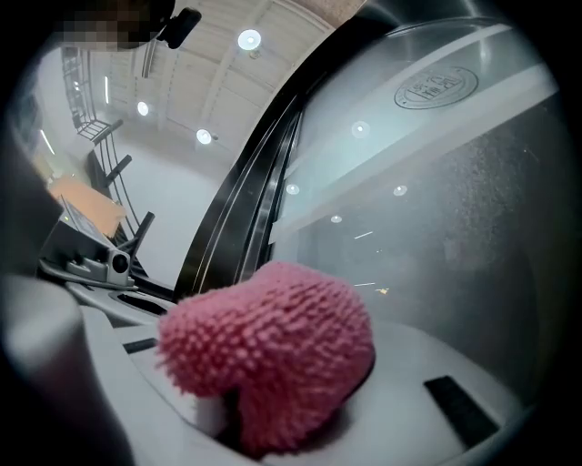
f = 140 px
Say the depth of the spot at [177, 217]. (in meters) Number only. 3.45
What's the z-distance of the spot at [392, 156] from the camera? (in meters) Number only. 0.11
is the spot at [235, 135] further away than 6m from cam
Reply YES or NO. NO
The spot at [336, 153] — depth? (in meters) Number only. 0.20
